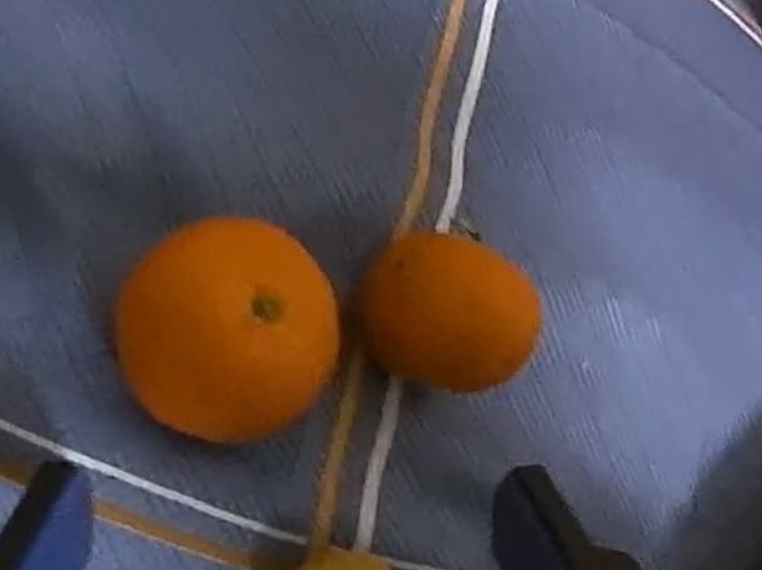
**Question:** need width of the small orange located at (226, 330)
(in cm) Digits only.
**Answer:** 3.9

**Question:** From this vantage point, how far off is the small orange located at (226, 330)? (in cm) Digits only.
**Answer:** 12.1

